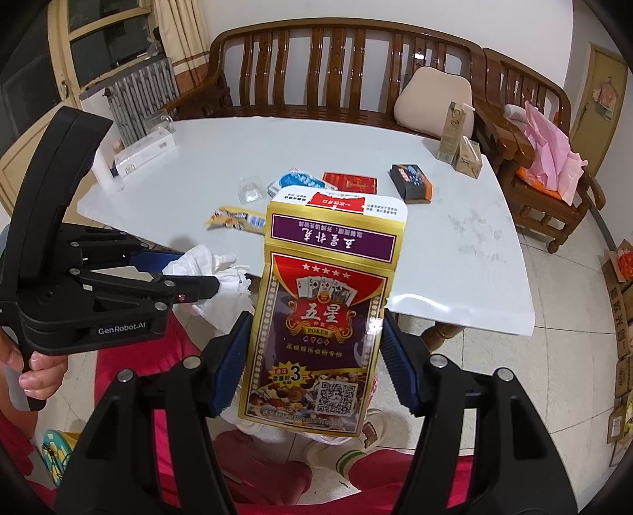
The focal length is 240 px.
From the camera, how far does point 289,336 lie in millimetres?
98

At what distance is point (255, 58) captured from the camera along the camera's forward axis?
1144 mm

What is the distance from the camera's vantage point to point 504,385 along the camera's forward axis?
2.08 inches

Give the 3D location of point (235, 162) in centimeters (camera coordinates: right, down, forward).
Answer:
(-16.7, -18.9, 45.8)

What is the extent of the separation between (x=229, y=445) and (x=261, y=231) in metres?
0.51

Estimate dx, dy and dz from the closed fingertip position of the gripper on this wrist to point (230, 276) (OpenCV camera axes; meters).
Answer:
(-0.067, -0.019, 0.051)

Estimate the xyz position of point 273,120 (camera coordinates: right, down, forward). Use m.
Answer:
(-0.119, -0.368, 0.592)

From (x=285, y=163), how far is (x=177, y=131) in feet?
1.58

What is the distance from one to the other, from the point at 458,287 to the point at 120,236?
1.194 ft

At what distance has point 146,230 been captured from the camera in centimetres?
35.6

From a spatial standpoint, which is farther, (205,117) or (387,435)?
(205,117)

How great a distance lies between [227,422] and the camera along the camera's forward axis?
0.57 metres

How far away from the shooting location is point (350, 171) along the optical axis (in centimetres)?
42.2

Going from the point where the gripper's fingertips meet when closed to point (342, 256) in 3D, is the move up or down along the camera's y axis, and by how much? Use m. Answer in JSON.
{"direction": "up", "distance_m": 0.036}

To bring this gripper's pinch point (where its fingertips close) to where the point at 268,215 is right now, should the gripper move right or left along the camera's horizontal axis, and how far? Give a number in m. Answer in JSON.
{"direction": "left", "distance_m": 0.021}

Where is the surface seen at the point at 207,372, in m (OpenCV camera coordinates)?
(-0.037, 0.040, 0.069)

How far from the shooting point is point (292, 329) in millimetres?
99

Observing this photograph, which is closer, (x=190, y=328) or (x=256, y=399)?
(x=256, y=399)

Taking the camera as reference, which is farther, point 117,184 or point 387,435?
point 387,435

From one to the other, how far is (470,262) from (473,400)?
288 millimetres

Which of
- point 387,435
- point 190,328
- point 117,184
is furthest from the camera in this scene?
point 190,328

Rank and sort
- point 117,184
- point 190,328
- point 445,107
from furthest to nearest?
1. point 445,107
2. point 190,328
3. point 117,184

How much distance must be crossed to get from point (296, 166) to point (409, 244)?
252mm

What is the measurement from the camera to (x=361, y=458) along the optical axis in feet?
1.24

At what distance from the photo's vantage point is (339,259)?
9.5 cm

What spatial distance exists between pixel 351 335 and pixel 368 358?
0.040 ft

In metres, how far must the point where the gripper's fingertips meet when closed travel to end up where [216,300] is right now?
0.09
